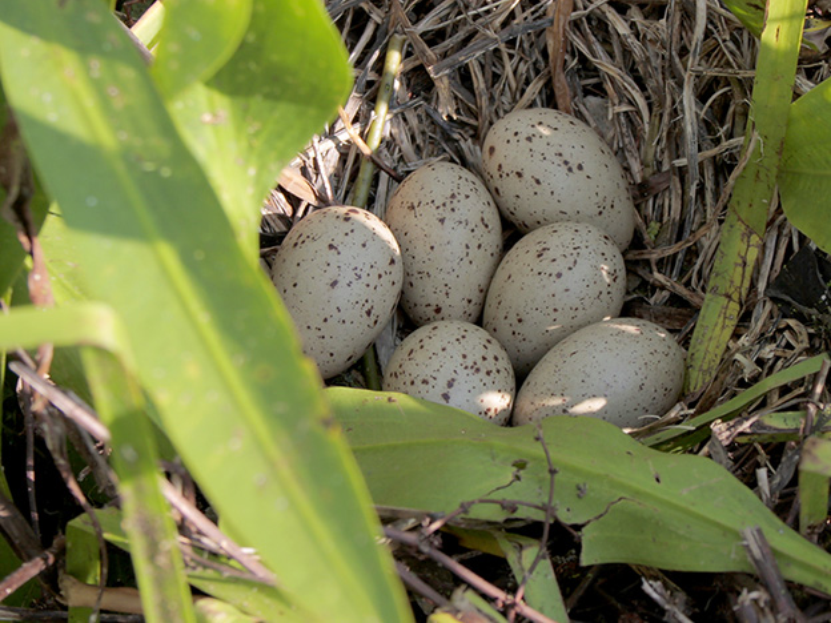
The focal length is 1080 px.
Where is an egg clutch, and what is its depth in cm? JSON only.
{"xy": [488, 285], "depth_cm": 29.1}
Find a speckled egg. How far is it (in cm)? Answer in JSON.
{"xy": [606, 376], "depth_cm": 24.9}
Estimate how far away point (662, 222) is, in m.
0.29
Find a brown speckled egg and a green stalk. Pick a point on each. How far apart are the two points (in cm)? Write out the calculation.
Brown speckled egg: pixel (338, 282), depth: about 26.0 cm
Green stalk: pixel (377, 123), depth: about 28.9 cm
Offset in the image plane: about 4.3 cm
Depth offset = 28.9 - 26.0 = 2.9 cm
Total distance = sqrt(offset in the image plane^2 + depth offset^2) = sqrt(4.3^2 + 2.9^2) = 5.2 cm
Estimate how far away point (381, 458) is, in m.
0.21
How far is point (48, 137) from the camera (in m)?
0.15
